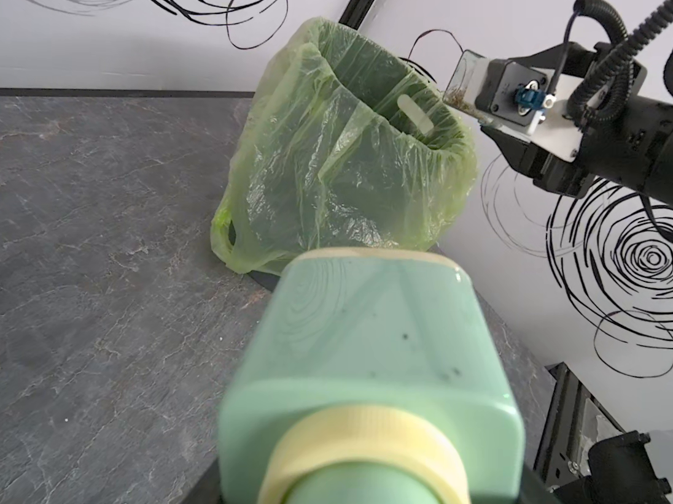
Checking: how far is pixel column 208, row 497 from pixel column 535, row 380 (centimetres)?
71.3 cm
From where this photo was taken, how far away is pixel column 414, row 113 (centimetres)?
49.2 cm
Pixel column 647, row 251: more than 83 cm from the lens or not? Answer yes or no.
No
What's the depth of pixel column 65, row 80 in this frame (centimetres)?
53.9 cm
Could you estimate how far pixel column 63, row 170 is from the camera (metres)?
0.448 m
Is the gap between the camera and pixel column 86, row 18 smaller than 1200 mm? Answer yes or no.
Yes
